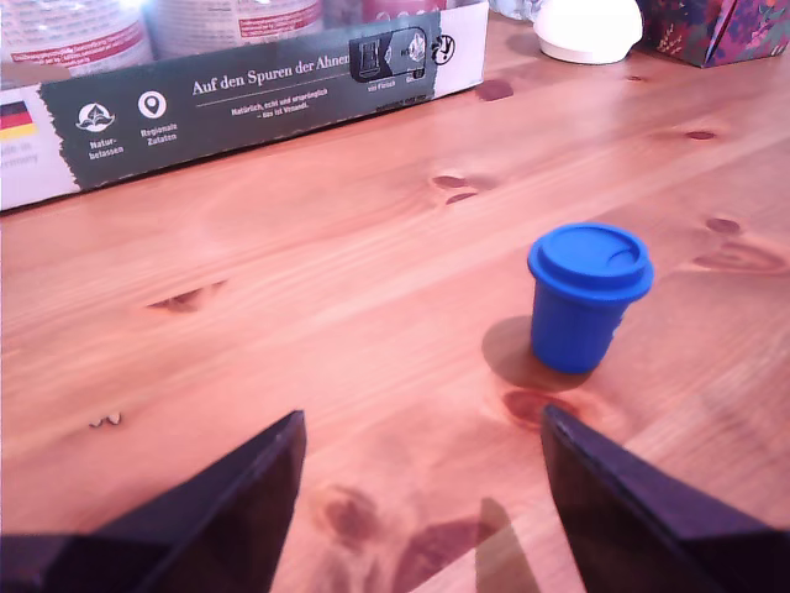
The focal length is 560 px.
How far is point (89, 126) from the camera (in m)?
0.25
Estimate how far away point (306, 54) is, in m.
0.29
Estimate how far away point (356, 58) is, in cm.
31.1
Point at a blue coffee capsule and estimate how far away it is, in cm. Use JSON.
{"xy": [585, 297], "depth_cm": 15.6}
